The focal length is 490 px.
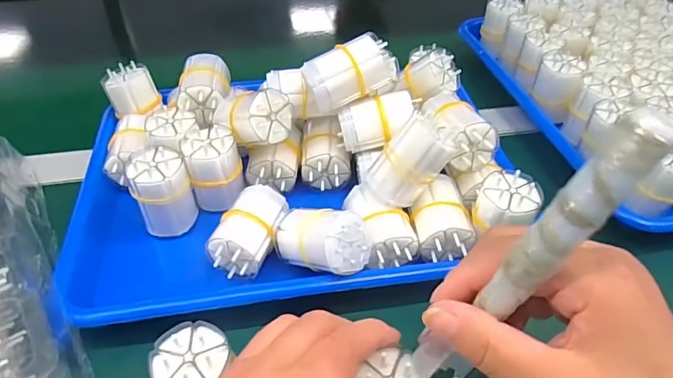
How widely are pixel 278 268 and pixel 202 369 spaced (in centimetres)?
10.7

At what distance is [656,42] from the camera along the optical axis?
46.4 cm

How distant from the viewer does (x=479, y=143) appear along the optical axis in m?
0.341

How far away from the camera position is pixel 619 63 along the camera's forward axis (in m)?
0.436

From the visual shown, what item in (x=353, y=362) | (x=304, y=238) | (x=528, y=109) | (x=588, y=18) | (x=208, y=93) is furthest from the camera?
(x=588, y=18)

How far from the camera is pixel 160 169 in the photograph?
33.1cm

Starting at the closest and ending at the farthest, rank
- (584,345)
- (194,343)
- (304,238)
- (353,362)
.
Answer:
(584,345)
(353,362)
(194,343)
(304,238)

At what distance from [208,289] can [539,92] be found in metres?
0.341

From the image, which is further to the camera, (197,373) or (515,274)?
(197,373)

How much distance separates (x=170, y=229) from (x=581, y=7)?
46.7 centimetres

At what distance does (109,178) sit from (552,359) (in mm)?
335

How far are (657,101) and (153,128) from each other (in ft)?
1.293

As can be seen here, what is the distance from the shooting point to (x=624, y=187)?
0.156 meters

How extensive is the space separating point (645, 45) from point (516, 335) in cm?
39.4

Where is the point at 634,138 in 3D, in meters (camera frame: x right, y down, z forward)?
(0.091, -0.016, 0.149)

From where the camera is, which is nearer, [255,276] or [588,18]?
[255,276]

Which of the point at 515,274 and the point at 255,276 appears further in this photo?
the point at 255,276

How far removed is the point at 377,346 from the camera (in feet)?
0.769

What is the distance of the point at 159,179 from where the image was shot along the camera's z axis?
1.075 feet

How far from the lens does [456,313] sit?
0.671 ft

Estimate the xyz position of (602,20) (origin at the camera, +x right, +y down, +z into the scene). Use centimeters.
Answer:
(27.0, -17.1, 49.8)

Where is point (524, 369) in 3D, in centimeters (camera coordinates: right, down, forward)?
(7.3, 7.0, 19.0)

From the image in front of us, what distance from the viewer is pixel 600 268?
18.9 cm
